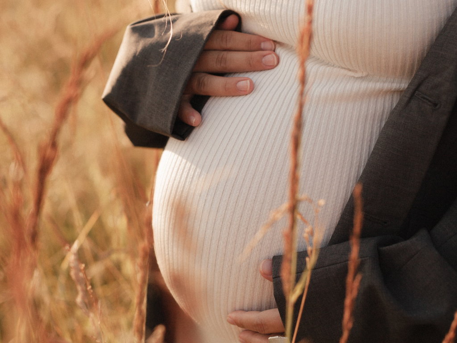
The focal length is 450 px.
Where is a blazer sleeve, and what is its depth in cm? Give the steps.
Pixel: (158, 74)
Edges: (130, 139), (184, 14)
Size in pixels = √((184 − 130)² + (139 − 14)²) = 136 px
True size ≈ 11.8 cm
Distance = focal length × true size / size in pixels = 450 × 11.8 / 136 = 39.0 cm
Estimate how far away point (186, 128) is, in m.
0.394
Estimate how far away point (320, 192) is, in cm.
34.2
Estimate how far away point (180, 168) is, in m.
0.387
